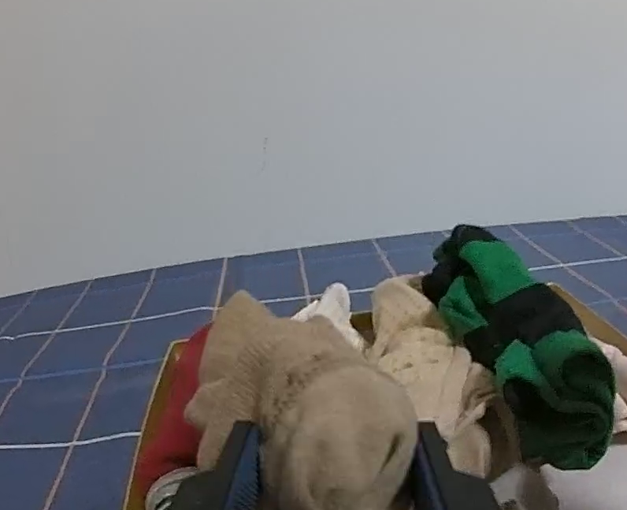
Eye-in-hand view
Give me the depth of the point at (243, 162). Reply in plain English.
Around 56.0 cm.
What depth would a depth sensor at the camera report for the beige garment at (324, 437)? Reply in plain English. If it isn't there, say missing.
9.3 cm.
